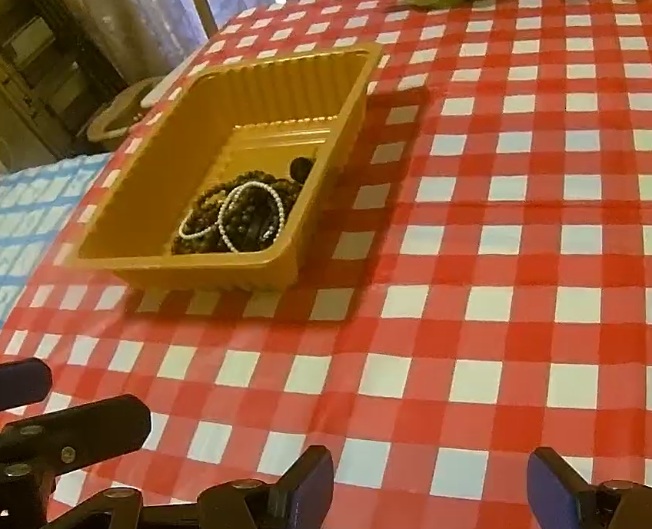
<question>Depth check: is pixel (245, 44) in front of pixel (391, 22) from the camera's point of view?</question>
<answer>Nope</answer>
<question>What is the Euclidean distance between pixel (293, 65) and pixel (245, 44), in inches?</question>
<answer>11</answer>
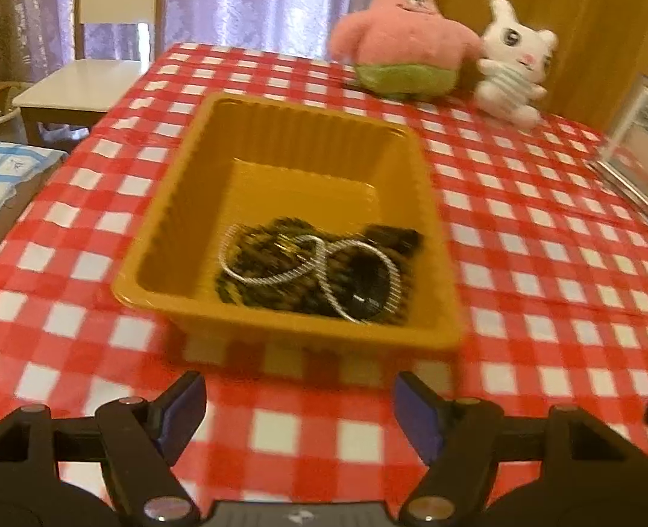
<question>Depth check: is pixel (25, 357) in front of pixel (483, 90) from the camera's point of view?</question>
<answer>Yep</answer>
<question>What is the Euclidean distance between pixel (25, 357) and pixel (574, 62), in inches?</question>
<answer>34</answer>
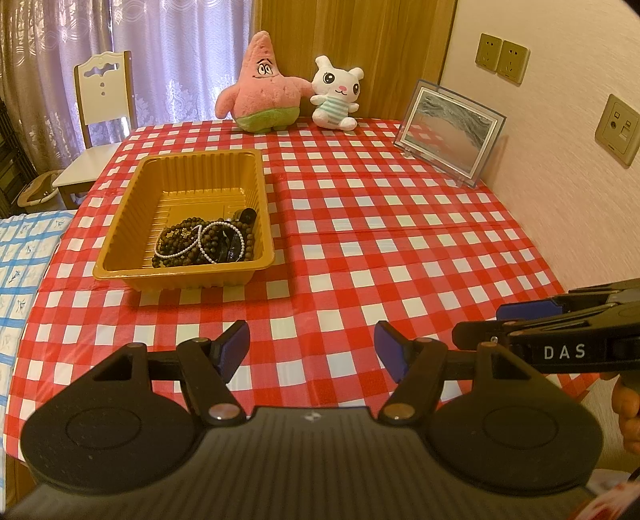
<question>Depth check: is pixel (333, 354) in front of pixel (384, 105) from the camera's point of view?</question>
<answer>Yep</answer>
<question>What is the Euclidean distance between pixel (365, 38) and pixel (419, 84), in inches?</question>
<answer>8</answer>
